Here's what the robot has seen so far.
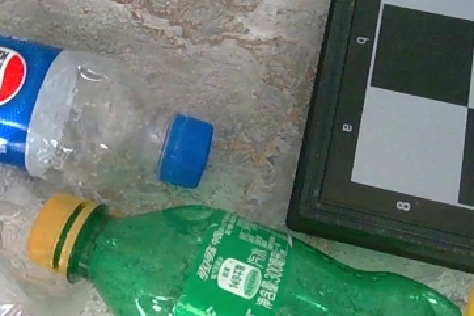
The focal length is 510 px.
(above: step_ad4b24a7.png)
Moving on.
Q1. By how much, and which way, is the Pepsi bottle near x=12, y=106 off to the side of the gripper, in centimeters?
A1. left: 7.7 centimetres

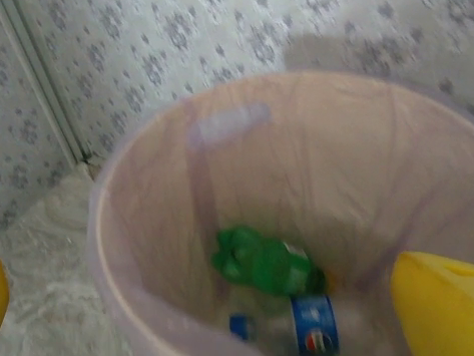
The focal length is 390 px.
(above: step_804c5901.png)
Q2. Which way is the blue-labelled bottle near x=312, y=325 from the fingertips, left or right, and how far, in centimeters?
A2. right: 11.6 centimetres

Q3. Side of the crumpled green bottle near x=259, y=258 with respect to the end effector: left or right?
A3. right

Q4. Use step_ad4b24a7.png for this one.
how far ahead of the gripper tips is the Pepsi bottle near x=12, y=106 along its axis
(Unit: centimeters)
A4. 10.9 centimetres

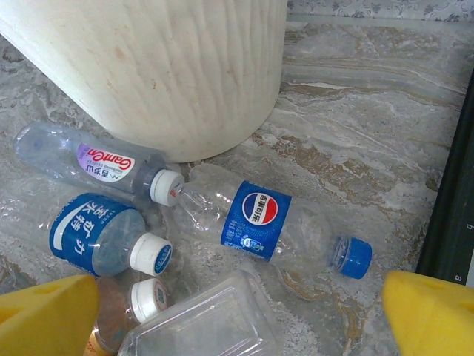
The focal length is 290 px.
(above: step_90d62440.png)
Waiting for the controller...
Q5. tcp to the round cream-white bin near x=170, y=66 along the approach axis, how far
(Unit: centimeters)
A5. 12.7 centimetres

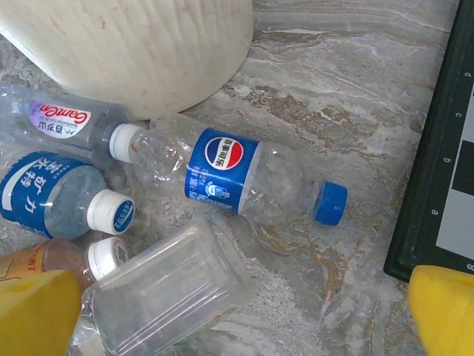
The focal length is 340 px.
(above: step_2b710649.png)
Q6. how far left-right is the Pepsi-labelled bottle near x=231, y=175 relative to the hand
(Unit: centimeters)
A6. left: 0.7 centimetres

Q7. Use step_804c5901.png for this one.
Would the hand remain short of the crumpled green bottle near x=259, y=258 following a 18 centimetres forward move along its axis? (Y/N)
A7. Y

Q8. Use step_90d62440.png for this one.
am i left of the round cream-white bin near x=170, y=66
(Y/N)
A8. N

